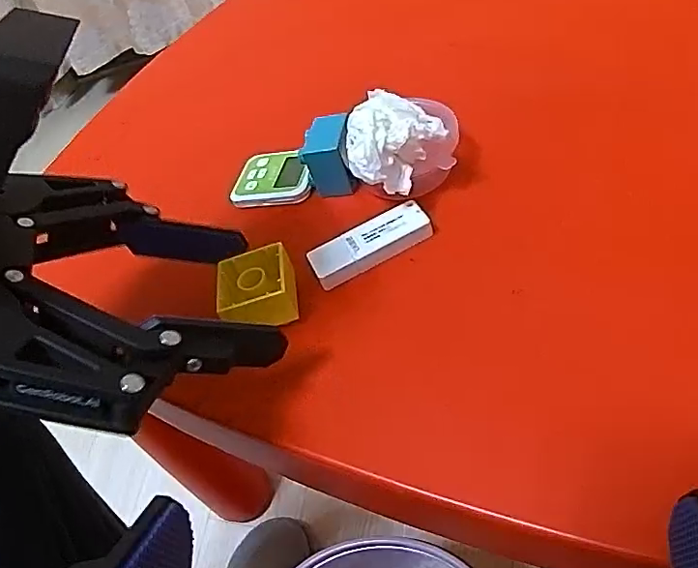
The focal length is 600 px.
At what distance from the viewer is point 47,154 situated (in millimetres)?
1714

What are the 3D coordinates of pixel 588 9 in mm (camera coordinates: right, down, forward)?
(168, -207, 379)

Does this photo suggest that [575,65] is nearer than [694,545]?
No

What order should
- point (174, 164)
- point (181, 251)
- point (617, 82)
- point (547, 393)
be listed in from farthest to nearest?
point (174, 164) > point (617, 82) > point (181, 251) > point (547, 393)

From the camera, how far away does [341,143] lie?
295 mm

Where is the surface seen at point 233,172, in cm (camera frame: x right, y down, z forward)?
(-7.2, -6.8, 35.8)

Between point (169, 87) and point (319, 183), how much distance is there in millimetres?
249

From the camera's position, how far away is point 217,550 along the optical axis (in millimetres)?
705

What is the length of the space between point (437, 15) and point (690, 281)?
0.989 feet

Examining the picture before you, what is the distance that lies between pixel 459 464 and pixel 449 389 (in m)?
0.031

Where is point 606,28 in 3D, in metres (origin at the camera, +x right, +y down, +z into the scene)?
(0.170, -0.181, 0.356)

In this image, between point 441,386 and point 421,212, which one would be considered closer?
point 441,386

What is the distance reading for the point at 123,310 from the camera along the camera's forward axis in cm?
30.8

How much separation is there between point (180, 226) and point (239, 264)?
33mm

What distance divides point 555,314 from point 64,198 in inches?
8.48

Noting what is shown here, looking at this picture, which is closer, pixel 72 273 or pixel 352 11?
pixel 72 273

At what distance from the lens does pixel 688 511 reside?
9.2 cm

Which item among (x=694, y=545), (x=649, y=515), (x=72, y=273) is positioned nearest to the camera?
(x=694, y=545)

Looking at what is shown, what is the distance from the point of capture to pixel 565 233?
25.2 cm

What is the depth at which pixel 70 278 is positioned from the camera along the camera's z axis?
34.6 centimetres

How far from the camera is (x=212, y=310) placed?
286 millimetres

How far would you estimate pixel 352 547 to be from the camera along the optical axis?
45.5 centimetres

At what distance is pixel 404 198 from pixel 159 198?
6.52 inches
